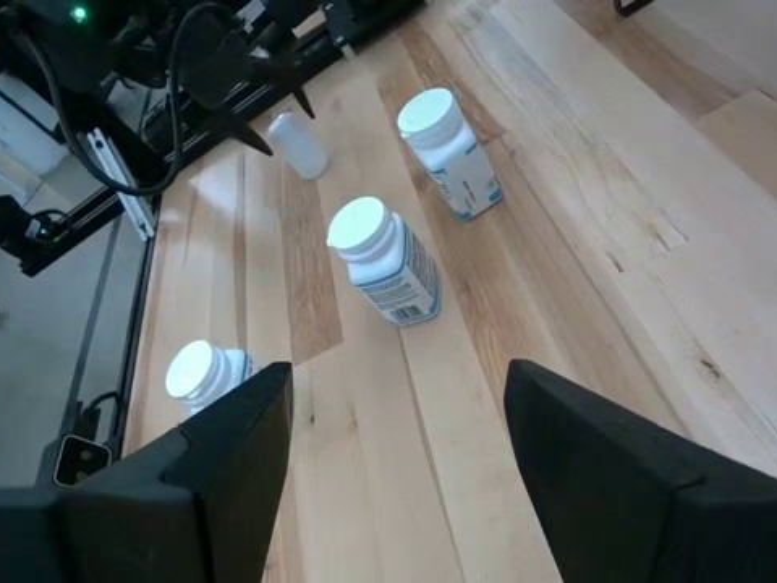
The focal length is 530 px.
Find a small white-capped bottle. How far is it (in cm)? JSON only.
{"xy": [211, 370], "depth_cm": 32.5}
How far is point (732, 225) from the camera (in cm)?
28.0
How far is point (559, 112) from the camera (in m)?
0.396
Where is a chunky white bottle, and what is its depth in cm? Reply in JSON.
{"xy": [434, 128], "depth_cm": 33.2}
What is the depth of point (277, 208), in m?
0.543
